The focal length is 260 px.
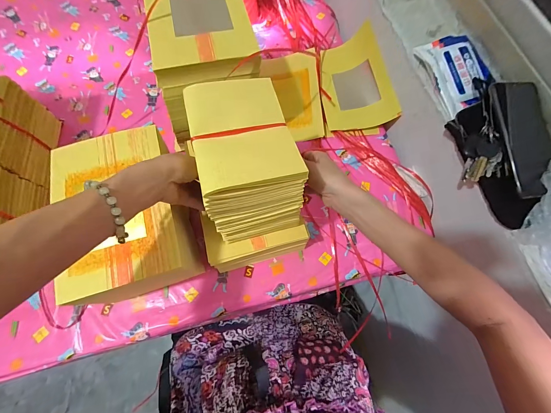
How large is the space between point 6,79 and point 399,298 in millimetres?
972

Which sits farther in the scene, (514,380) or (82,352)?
(82,352)

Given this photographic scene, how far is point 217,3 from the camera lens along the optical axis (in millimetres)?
429

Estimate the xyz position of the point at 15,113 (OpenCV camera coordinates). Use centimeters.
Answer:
(-45.5, -16.3, 45.0)

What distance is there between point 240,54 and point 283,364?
1.656 feet

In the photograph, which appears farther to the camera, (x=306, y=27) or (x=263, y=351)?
(x=306, y=27)

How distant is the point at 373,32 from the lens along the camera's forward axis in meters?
0.56

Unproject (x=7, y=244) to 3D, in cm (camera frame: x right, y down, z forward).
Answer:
(-18.9, 2.7, 18.1)

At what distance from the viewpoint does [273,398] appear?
1.281 ft

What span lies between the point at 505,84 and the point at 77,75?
34.26 inches

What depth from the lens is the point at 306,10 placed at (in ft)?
2.25

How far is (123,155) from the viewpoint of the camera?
1.281 feet

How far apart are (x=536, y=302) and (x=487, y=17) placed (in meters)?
0.45

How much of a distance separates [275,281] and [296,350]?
5.01 inches

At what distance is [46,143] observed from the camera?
51.0cm

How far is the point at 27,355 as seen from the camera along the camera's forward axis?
417mm

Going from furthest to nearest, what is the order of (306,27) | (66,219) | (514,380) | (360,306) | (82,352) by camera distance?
(360,306) > (306,27) > (82,352) > (514,380) > (66,219)

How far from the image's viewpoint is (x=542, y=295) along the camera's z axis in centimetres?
33.9

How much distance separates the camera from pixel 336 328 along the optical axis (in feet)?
1.89

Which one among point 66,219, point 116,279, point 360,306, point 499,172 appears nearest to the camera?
point 66,219

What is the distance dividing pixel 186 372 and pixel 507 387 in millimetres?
520

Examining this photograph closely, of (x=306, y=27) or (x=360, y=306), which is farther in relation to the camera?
(x=360, y=306)

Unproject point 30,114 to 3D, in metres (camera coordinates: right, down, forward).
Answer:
(-0.455, -0.170, 0.478)
